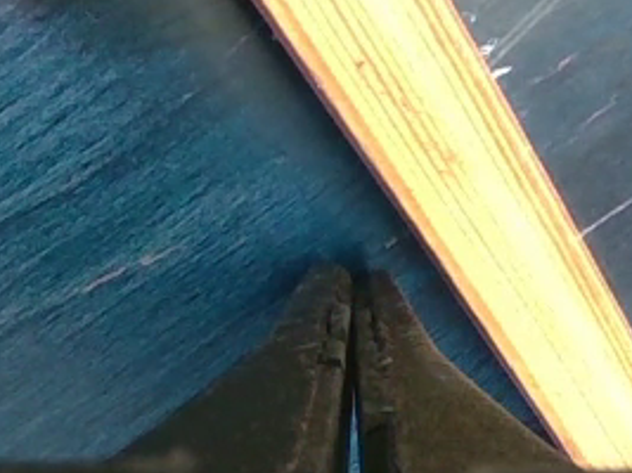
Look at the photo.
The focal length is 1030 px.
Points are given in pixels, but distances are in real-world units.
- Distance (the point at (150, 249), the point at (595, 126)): 6.6 centimetres.
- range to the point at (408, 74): 13.1 centimetres.
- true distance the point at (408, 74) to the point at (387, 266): 3.1 centimetres.
